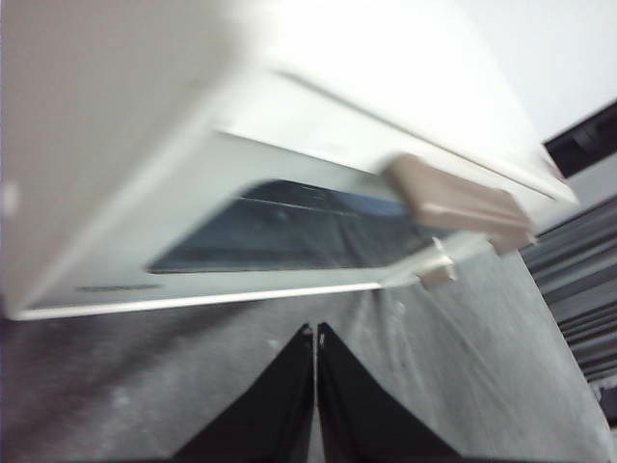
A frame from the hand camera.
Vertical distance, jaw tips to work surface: 16 centimeters.
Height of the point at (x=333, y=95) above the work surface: 20 centimeters.
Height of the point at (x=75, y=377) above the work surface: 0 centimeters.
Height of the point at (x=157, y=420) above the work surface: 0 centimeters.
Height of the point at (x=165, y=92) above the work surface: 17 centimeters.
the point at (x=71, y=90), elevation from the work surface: 12 centimeters.
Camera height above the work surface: 24 centimeters.
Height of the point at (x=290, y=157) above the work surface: 17 centimeters.
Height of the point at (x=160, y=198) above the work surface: 14 centimeters.
